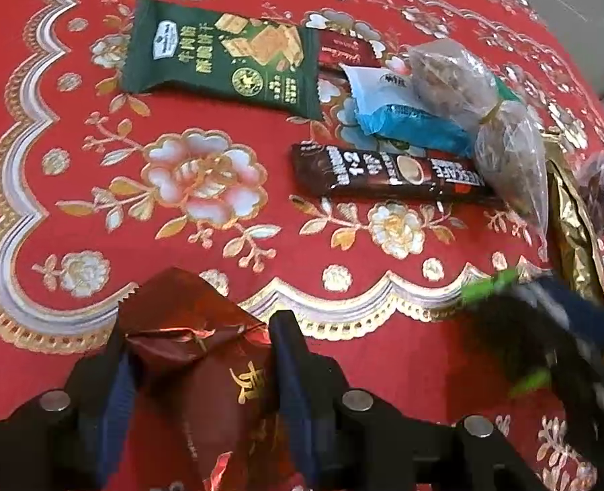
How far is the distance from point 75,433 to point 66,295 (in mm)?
67

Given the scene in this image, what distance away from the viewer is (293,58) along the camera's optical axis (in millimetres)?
188

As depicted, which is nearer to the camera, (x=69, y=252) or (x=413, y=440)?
(x=413, y=440)

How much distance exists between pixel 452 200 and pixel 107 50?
0.19m

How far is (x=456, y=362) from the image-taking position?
0.17 m

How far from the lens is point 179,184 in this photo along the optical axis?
0.15 metres

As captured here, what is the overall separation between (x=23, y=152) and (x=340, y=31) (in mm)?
202

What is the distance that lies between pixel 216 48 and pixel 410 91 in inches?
3.89

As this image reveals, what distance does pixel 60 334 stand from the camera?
0.374ft

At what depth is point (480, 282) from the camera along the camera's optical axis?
0.19 meters

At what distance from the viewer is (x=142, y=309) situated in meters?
0.10

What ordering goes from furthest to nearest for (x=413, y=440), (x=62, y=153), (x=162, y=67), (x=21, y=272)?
1. (x=162, y=67)
2. (x=62, y=153)
3. (x=21, y=272)
4. (x=413, y=440)

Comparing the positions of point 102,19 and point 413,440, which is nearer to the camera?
point 413,440

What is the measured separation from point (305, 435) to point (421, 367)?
9.8cm

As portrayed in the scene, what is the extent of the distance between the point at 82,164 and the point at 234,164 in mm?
61

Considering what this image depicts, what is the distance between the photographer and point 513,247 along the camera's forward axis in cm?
21.7

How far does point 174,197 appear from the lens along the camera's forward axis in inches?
5.88

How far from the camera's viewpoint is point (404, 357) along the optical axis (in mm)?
160

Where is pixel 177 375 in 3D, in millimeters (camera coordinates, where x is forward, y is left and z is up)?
(97, 30, -33)

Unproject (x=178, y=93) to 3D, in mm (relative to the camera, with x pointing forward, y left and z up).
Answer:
(170, 53, 68)

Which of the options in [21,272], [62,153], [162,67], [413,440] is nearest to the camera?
[413,440]

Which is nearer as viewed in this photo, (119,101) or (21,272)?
(21,272)

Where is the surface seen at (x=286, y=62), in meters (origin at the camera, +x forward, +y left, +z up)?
(0.186, 0.005, 0.087)
